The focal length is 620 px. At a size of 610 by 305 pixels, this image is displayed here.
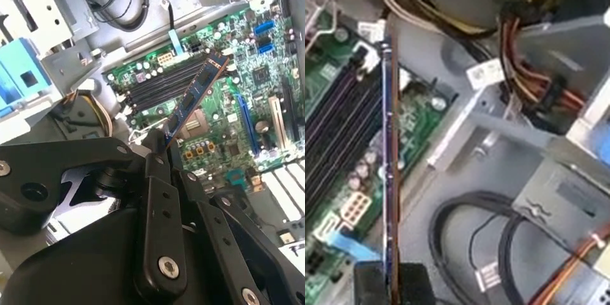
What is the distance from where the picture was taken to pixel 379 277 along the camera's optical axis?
156 millimetres

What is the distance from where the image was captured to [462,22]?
38.2cm

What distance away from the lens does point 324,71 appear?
361mm

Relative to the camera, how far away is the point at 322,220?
37.0 cm

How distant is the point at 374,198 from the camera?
377 millimetres

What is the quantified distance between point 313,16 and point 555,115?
0.152 metres

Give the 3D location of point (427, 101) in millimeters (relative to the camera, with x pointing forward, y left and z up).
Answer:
(378, 19, 31)

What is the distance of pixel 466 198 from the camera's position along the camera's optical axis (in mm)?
397

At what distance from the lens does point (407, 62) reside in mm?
381

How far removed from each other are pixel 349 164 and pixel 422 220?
6.5 cm

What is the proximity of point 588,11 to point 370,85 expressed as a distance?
0.145m

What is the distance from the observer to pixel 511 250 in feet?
1.345

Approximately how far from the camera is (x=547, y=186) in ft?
1.167

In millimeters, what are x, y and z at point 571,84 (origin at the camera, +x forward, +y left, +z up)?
(371, -64, 40)

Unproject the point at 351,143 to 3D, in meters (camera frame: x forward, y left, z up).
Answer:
(0.364, 0.063, 0.005)
